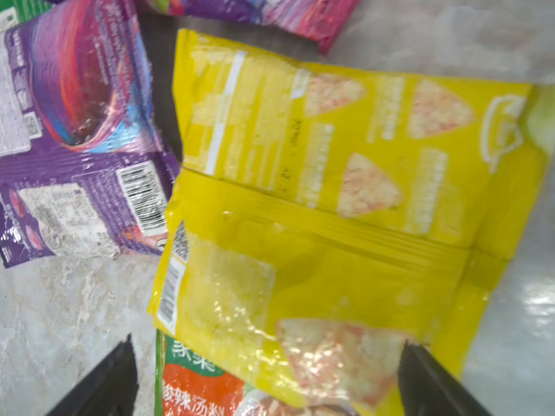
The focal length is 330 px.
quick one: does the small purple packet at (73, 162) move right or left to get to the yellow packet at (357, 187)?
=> right
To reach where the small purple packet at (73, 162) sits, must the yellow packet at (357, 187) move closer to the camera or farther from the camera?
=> farther
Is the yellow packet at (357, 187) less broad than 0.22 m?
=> yes
